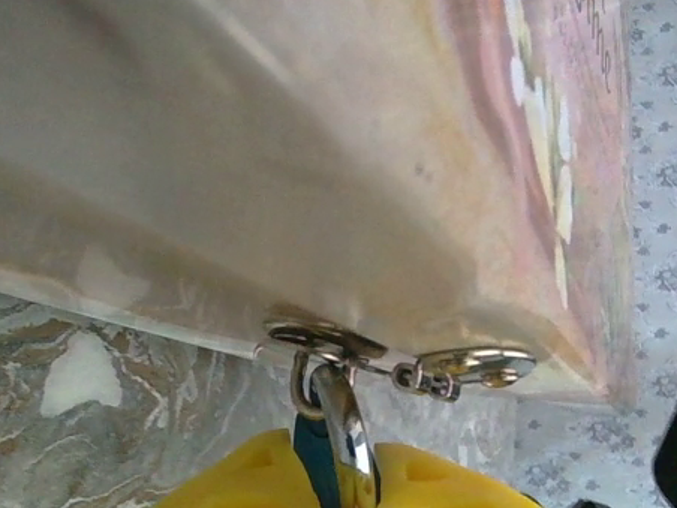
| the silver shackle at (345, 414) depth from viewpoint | 8.0 cm |
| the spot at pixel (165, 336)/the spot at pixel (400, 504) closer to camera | The spot at pixel (400, 504) |
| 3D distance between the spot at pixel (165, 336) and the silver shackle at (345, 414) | 8.4 cm |
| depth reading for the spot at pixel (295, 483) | 7.6 cm |
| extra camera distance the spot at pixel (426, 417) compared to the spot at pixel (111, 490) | 21.6 cm |
